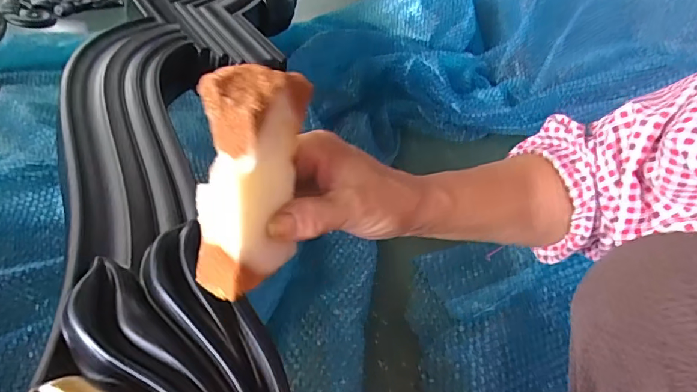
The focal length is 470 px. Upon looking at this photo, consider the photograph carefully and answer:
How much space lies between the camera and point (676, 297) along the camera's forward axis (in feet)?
0.776

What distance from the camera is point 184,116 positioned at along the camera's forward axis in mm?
1051

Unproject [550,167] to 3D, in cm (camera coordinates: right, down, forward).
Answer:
(14.7, -2.1, 34.8)

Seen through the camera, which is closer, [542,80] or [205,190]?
[205,190]

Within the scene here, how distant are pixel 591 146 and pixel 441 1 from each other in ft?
3.488

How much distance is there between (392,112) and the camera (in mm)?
1083

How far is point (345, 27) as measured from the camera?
4.150ft

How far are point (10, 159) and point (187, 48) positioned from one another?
39.7cm

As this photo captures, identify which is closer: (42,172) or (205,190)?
(205,190)

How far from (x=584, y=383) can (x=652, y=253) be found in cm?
9.6

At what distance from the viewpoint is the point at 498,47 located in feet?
4.446

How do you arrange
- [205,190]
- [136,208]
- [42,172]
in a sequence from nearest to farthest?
[205,190]
[136,208]
[42,172]

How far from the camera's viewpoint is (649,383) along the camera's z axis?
247 millimetres

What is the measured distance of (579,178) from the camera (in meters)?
0.344

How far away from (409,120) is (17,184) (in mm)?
775

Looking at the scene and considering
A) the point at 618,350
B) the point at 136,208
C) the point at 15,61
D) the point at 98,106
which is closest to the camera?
the point at 618,350

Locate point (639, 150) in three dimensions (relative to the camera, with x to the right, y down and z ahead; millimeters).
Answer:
(182, -29, 300)

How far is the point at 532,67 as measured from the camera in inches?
50.83

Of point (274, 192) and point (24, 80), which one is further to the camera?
point (24, 80)

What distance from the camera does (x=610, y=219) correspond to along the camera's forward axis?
0.341 meters

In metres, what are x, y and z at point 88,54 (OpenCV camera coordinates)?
(-0.311, -0.169, 0.550)

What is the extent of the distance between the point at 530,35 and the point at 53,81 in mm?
1284

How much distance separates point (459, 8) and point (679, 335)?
4.026 ft
